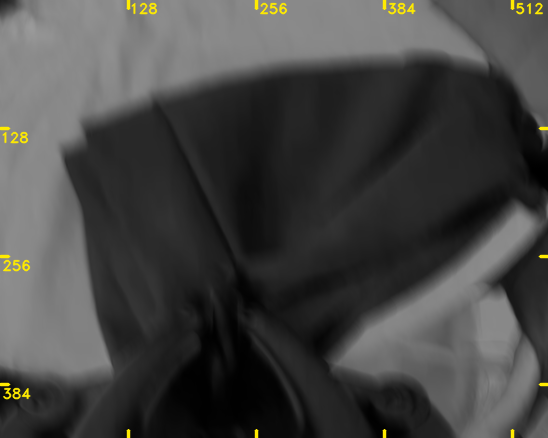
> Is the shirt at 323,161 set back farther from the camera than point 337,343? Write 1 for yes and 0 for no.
1
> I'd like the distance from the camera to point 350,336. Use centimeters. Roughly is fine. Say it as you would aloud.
Thirteen centimetres
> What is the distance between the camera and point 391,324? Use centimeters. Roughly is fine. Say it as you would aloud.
Fifteen centimetres
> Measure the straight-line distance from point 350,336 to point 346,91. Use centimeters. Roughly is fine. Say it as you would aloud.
Eighteen centimetres
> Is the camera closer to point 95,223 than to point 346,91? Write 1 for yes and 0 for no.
1
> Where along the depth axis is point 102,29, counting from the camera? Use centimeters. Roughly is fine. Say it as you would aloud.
Eighteen centimetres
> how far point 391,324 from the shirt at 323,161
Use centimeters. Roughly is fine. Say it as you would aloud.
Twelve centimetres
